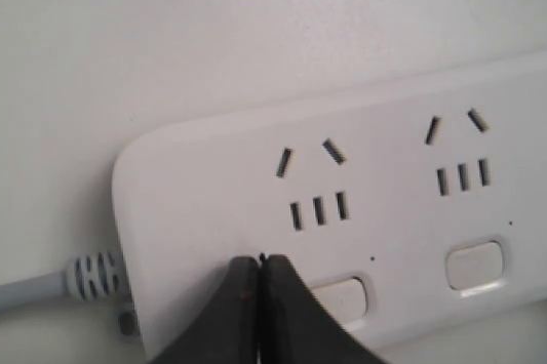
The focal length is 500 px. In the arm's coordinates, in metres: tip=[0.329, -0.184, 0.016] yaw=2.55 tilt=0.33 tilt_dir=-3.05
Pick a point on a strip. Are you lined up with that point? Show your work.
Strip: pixel (388, 214)
Spot straight below the gripper: (230, 270)
Error right in the picture ≈ 0.038 m
Error up in the picture ≈ 0.021 m
Picture right, in the arm's axes = (cos(yaw), sin(yaw)) = (cos(2.55), sin(2.55)) = (-0.830, 0.558)
Picture up, in the arm's axes = (-sin(yaw), cos(yaw)) = (-0.558, -0.830)
Move = error right · picture right + error up · picture up = 0.038 · (-0.830, 0.558) + 0.021 · (-0.558, -0.830) = (-0.043, 0.004) m
New position = tip + move = (0.329, -0.184) + (-0.043, 0.004) = (0.286, -0.180) m
Distance to move = √((-0.043)² + 0.004²) = 0.043 m
Lined up (within 0.02 m)? 0.043 ≥ 0.02, so no
